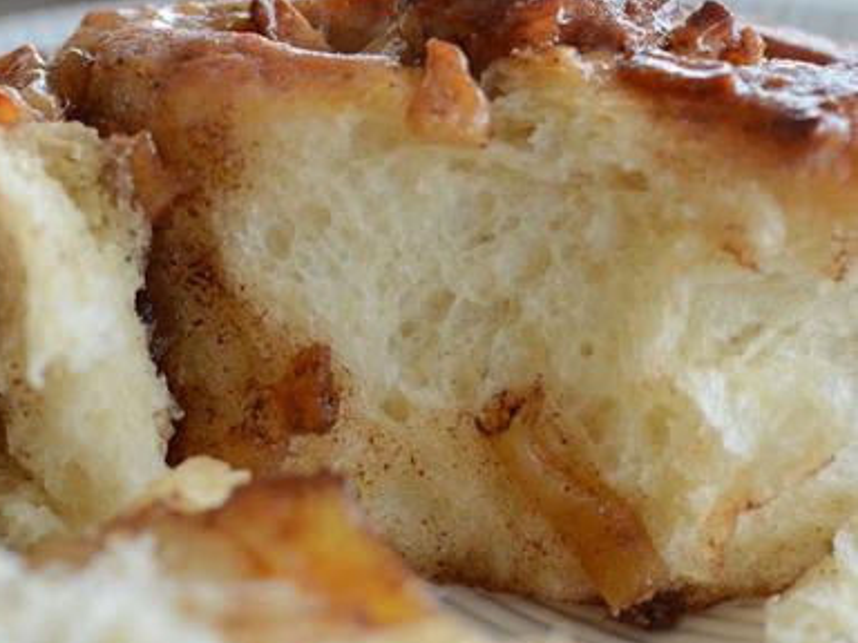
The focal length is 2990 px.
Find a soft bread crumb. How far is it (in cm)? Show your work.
Position in the image: (197, 485)
Opposite edges: (141, 496), (249, 474)
Size in pixels = sqrt((249 - 141)^2 + (496 - 474)^2) = 110 px
Actual size: about 1.0 cm
Distance = focal length * actual size / size in pixels = 2990 * 1.0 / 110 = 27.2 cm
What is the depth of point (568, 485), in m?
0.314
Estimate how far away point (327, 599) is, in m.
0.250
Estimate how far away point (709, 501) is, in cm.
30.9
